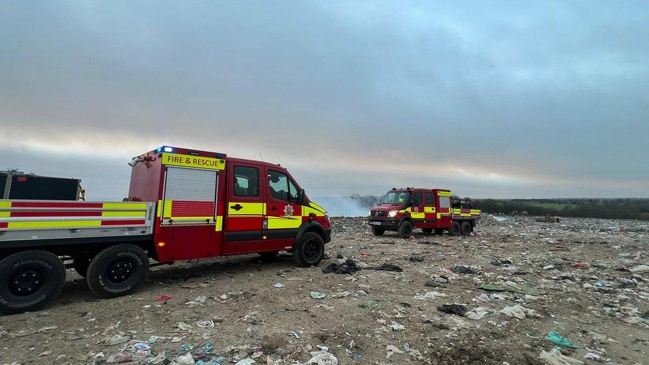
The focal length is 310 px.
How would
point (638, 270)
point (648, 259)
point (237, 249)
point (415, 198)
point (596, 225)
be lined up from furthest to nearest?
point (596, 225)
point (415, 198)
point (648, 259)
point (638, 270)
point (237, 249)

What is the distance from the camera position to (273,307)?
4410 mm

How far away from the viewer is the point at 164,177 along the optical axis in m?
5.05

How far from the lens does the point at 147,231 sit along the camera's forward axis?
4906mm

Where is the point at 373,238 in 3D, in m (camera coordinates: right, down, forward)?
(2.14, 2.44, 13.48)

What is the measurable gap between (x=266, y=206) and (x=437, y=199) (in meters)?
10.9

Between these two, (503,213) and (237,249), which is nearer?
(237,249)

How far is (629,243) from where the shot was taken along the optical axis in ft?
42.5

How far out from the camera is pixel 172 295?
16.1ft

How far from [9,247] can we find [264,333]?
3.38m

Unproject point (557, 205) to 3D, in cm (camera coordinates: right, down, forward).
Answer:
(3586, 358, 4747)

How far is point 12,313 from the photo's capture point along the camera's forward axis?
3.89 m

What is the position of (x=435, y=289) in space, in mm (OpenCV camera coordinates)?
(2006, 1928, 5555)

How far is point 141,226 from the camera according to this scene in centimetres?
484

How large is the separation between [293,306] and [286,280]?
144cm

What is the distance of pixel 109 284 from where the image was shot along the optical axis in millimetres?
4617

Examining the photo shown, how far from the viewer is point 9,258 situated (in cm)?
386

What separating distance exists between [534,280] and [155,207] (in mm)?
7458

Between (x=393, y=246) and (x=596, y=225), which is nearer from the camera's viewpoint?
(x=393, y=246)

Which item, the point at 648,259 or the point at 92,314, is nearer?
the point at 92,314

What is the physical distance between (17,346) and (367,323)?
3.73 meters

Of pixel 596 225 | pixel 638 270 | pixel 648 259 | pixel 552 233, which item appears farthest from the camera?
pixel 596 225

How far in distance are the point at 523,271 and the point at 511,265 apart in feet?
2.55
